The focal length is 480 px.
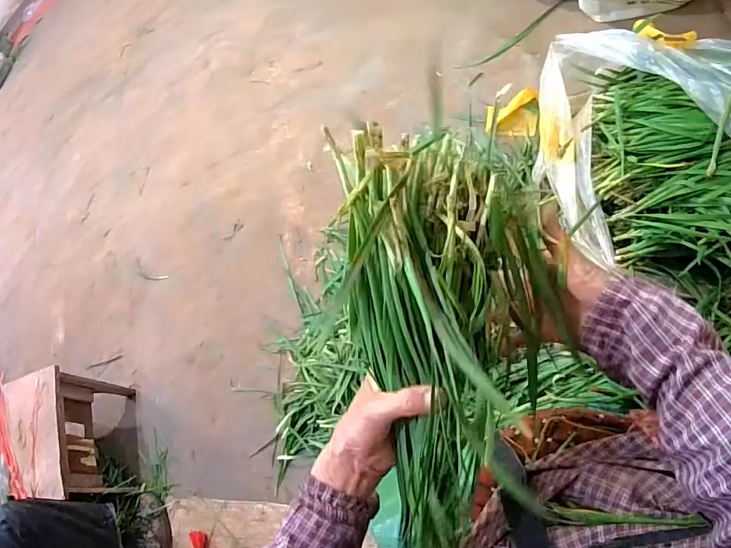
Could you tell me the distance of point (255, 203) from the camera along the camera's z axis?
115.5 centimetres

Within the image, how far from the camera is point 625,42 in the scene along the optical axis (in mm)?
606

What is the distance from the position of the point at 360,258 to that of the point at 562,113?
530 millimetres

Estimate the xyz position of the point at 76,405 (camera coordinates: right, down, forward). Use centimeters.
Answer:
(-73.5, 34.1, 101.4)

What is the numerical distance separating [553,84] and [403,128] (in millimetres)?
398

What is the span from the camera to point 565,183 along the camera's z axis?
0.654 m

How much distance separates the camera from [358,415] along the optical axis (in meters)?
0.361

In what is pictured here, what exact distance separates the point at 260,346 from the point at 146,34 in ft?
5.344

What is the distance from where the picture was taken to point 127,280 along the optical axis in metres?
1.299

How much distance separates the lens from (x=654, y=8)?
786 millimetres

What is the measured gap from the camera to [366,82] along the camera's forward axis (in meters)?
1.124

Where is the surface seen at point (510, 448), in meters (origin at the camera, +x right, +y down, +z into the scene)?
(0.156, 0.198, 0.490)

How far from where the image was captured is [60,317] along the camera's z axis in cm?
145.3

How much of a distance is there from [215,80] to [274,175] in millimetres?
542

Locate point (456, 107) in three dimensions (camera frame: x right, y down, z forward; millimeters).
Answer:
(189, -354, 958)

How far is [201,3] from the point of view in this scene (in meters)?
1.626
